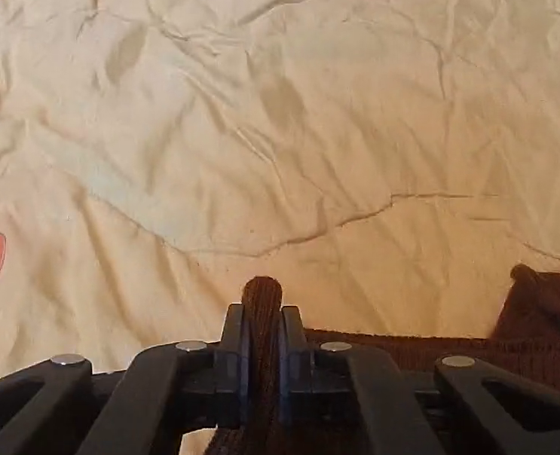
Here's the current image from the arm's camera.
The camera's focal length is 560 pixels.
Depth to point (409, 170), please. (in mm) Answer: Approximately 234 mm.
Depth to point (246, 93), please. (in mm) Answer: Approximately 262 mm.
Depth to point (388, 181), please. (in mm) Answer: Approximately 230 mm.
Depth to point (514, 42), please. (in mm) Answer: Approximately 306 mm.
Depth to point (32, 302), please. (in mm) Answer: Approximately 187 mm.
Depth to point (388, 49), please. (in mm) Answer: Approximately 293 mm.
